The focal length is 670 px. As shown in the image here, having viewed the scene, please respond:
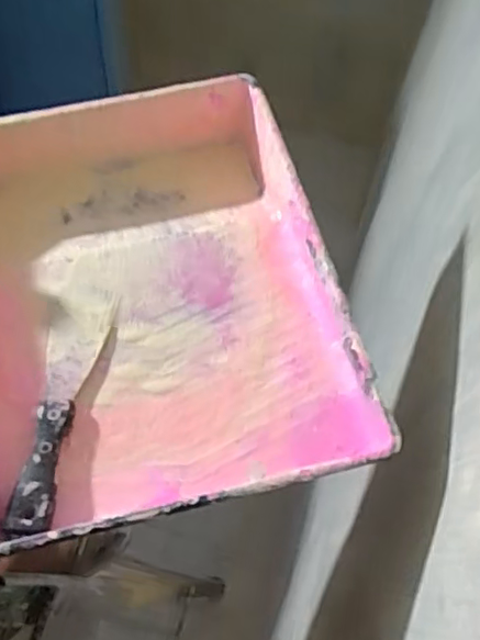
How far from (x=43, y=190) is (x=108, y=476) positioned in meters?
0.289

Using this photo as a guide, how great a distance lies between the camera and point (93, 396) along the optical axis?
0.490m

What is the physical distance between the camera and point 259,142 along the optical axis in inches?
23.22

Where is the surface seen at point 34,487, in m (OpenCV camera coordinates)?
(-0.133, 0.108, 0.429)

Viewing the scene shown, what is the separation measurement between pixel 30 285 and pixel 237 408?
0.195 metres

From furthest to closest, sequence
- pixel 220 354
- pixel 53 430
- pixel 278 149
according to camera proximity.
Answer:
pixel 278 149
pixel 220 354
pixel 53 430

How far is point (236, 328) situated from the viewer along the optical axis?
1.740 feet

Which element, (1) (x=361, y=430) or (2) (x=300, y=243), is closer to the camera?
(1) (x=361, y=430)

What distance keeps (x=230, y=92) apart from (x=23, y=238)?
225 mm

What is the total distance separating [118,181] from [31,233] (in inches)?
3.73

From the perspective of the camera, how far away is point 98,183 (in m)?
0.635

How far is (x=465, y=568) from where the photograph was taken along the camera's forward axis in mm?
377

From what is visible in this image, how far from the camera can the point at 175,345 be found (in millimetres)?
521

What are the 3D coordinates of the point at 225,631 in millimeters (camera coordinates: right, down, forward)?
(-47, 1015, 2152)

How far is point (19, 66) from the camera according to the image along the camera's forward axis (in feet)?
4.822

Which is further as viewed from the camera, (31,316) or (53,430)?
(31,316)

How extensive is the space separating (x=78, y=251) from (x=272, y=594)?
1.860 meters

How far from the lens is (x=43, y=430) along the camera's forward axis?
456 millimetres

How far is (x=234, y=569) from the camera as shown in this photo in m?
2.187

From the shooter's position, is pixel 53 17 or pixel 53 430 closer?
pixel 53 430

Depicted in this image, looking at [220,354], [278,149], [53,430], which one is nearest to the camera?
[53,430]

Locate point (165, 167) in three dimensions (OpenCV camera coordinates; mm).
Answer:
(-71, -144, 644)

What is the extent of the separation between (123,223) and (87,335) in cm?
14.6
